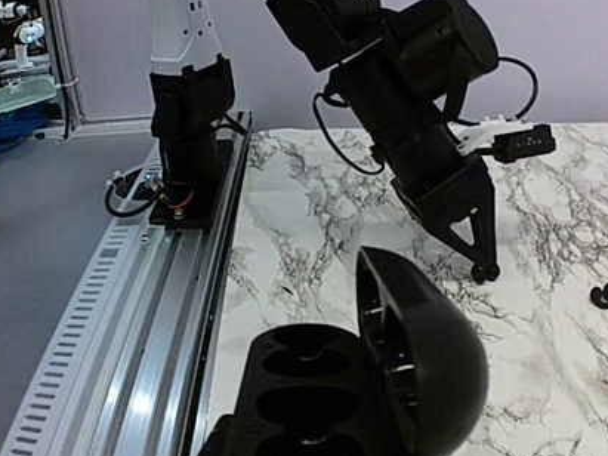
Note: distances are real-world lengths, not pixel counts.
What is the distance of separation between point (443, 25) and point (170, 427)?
0.332 m

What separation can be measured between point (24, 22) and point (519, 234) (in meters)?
1.157

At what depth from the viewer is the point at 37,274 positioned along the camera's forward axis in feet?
1.524

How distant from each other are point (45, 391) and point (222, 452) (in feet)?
1.105

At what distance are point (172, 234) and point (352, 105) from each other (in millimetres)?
239

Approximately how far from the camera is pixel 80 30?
27.24 inches

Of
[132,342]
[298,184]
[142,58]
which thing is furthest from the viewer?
[142,58]

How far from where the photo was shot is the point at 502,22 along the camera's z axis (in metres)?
0.696

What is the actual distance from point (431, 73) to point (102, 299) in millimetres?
336

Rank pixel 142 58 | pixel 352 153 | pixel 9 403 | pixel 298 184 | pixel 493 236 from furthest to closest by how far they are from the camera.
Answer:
pixel 142 58
pixel 352 153
pixel 298 184
pixel 493 236
pixel 9 403

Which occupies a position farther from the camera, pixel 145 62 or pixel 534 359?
pixel 145 62

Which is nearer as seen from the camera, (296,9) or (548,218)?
(296,9)

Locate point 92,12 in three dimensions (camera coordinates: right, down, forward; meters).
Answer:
(-0.323, -0.319, 0.678)

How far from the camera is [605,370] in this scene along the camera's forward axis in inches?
13.26

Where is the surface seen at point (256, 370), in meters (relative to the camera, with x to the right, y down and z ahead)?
(-0.009, 0.027, 0.095)

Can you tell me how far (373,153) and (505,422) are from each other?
0.765ft

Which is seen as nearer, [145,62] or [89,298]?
[89,298]

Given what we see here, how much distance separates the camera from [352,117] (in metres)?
0.760

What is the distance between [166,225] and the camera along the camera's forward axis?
0.525 m

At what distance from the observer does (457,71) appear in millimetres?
334

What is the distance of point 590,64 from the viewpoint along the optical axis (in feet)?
2.406

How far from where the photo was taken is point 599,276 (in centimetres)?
42.6

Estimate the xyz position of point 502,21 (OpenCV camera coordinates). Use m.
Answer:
(0.306, -0.311, 0.696)
